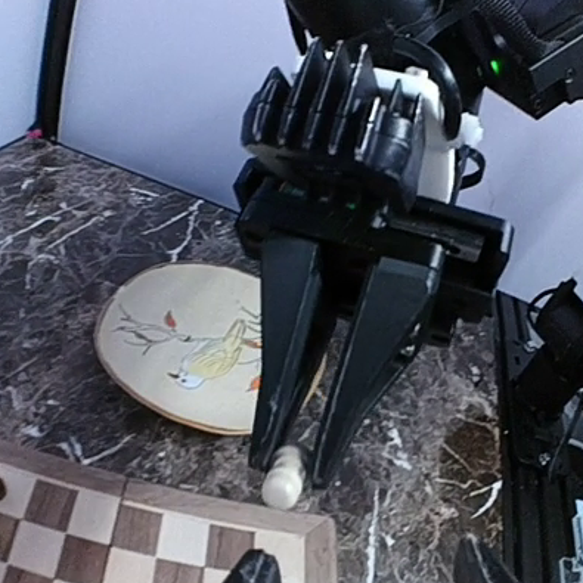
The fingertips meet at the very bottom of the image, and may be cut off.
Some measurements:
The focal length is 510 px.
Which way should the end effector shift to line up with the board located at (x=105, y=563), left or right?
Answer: left
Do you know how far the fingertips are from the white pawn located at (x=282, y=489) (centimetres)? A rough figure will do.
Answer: ~6 centimetres
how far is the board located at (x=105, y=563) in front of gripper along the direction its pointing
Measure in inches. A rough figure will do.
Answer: ~4 inches
